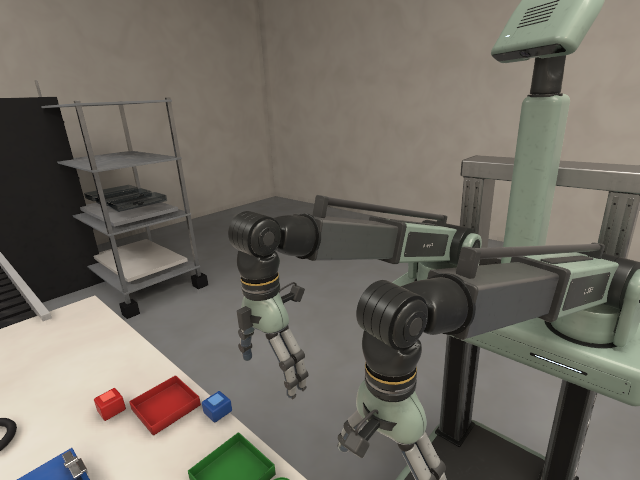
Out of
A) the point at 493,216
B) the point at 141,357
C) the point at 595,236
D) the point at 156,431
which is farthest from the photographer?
the point at 493,216

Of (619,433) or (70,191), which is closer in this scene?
(619,433)

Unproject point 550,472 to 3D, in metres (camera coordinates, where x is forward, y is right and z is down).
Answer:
(1.197, 0.726, 0.732)

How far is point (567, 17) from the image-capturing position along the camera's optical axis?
2.334 ft

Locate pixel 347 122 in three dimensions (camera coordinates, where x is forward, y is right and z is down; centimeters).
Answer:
(489.1, 35.4, -151.2)

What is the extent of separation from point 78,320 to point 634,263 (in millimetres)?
1690

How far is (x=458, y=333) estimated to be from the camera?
46.4 cm

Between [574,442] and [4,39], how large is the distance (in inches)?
197.61

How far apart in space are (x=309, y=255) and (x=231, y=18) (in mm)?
5518

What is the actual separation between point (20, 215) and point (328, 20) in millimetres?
3871

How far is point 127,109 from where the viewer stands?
440.1cm

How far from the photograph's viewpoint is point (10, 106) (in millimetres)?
2771

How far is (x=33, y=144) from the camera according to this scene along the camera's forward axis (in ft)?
9.564

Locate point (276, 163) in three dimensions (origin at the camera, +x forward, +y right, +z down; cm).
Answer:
(607.1, -69.5, -122.2)

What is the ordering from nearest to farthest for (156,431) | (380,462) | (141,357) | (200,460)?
(200,460), (156,431), (141,357), (380,462)

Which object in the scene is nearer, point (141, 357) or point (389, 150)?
point (141, 357)

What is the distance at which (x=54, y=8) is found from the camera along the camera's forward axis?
12.247 ft

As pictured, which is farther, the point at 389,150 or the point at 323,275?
the point at 389,150

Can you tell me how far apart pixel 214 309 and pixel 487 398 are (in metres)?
1.967

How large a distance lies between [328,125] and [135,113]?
7.794 feet

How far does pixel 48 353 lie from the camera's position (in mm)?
1244

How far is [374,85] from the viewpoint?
4471 millimetres

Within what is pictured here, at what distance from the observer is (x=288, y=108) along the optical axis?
553.8 centimetres
